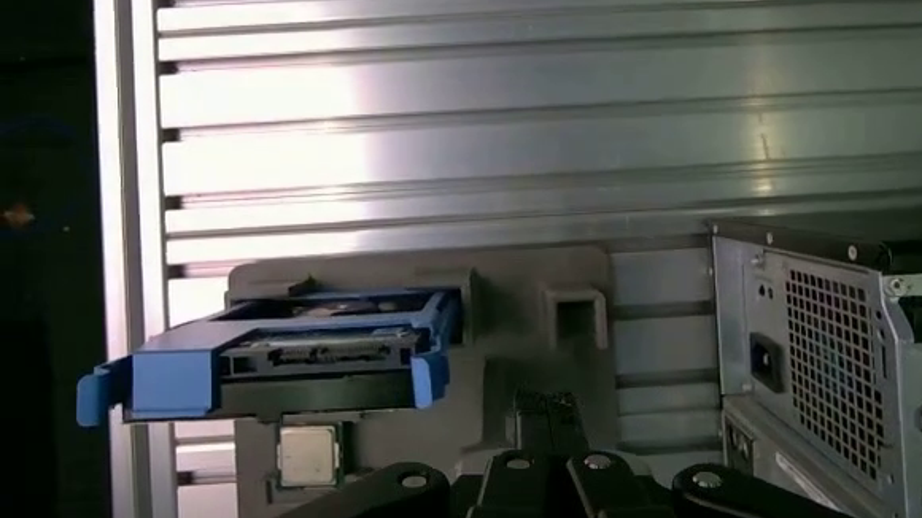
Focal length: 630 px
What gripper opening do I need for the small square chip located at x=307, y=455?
34 mm
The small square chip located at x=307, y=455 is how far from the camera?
341 mm
